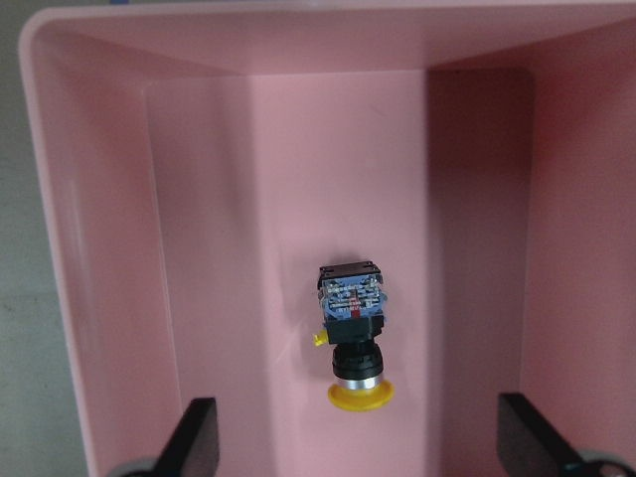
Query: I want to know how far pixel (227, 188) is from the camera.
Result: 257 mm
Query: Would you say pixel (110, 232) or pixel (425, 235) is farther from the camera?
Result: Pixel (425, 235)
Query: Need to know the nearer one: pixel (573, 78) or pixel (18, 352).
Result: Pixel (573, 78)
Query: Would you say pixel (621, 148) sits under 440 mm away from the camera?
Result: Yes
Query: Depth reading at pixel (448, 261)?
Result: 274 mm
